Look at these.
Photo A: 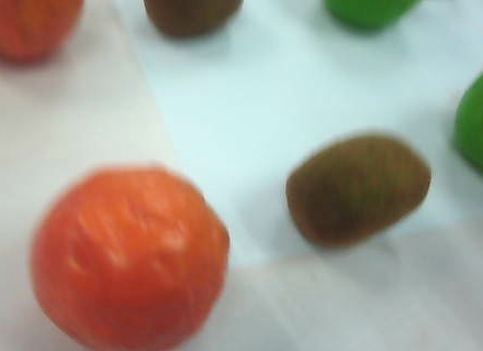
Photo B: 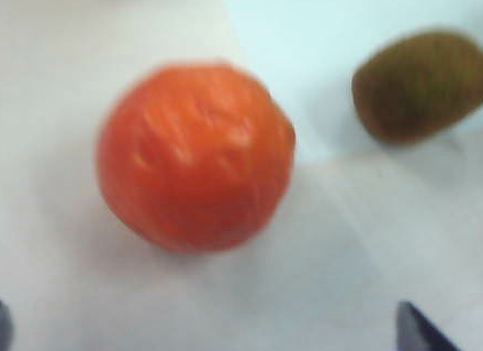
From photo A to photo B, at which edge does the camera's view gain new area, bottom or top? bottom
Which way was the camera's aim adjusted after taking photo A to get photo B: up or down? down
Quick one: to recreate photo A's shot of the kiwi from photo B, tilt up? yes
